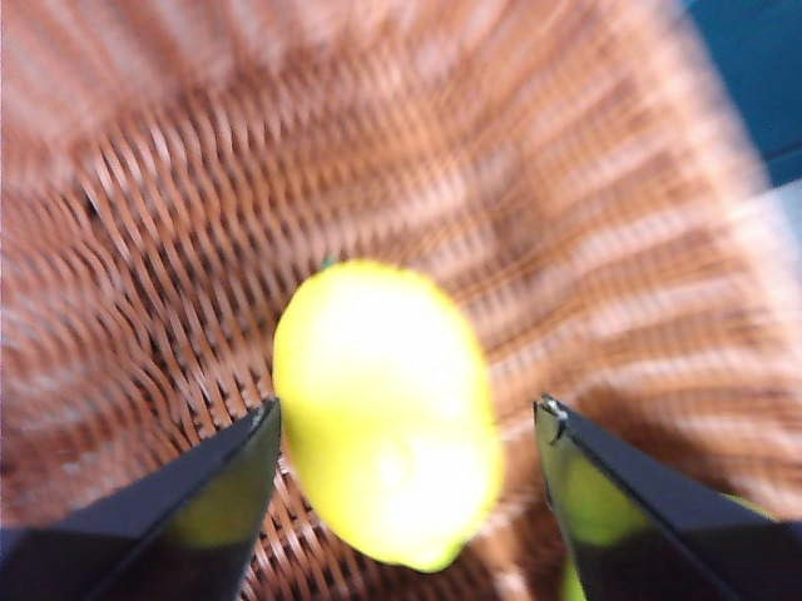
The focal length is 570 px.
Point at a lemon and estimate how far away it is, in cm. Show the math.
Location: (386, 406)
Edges: (357, 260), (418, 571)
Span in the image = sqrt((418 - 357)^2 + (571 - 260)^2) = 317 px
Actual span ≈ 7.9 cm
Depth = focal length * actual span / span in the image = 570 * 7.9 / 317 = 14.2 cm
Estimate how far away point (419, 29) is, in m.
0.20
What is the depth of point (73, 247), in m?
0.18
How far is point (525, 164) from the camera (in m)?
0.19
